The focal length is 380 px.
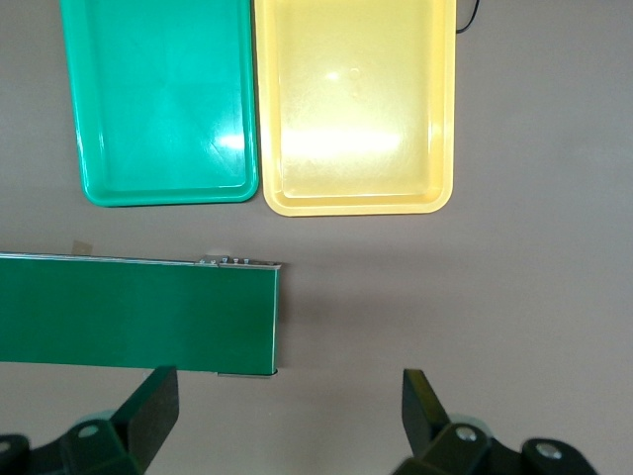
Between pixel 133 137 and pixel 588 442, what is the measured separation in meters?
0.857

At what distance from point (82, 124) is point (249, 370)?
41.8cm

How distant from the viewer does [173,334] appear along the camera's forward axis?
0.521 m

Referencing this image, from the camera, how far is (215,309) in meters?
0.517

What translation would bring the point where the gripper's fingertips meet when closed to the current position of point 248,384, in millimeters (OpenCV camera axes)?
(-101, 171, 442)

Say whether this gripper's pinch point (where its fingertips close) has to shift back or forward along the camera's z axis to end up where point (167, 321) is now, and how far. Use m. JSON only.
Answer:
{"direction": "forward", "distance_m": 0.355}

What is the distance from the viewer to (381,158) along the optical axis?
55.6cm

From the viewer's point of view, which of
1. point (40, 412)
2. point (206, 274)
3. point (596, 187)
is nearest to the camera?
point (206, 274)

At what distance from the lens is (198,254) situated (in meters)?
0.578

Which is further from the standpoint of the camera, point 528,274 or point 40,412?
point 40,412

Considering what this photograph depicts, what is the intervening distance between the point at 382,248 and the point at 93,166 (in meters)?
0.438

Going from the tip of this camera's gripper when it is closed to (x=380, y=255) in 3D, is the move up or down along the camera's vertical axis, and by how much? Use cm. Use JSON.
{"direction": "up", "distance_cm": 3.5}

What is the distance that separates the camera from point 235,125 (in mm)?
551

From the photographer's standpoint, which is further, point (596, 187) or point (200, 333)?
point (596, 187)

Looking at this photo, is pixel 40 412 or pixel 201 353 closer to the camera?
pixel 201 353

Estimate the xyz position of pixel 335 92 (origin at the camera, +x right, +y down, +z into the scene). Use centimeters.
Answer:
(2.4, -20.8, 54.3)

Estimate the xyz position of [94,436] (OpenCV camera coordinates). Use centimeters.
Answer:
(-6.1, 5.4, 10.3)

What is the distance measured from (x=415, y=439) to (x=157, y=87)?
22.44 inches

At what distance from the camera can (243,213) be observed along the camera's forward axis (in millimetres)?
569

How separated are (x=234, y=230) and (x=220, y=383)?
0.247 metres

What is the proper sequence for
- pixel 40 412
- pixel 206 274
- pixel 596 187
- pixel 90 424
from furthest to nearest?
pixel 40 412 → pixel 596 187 → pixel 206 274 → pixel 90 424

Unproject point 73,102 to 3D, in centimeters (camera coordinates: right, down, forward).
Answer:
(-34.1, -19.0, 52.7)

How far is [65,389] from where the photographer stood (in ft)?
1.999

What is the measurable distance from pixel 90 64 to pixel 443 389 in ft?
2.350

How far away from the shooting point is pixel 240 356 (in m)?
0.526

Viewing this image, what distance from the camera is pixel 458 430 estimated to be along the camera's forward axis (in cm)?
10.5

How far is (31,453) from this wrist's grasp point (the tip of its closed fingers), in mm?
91
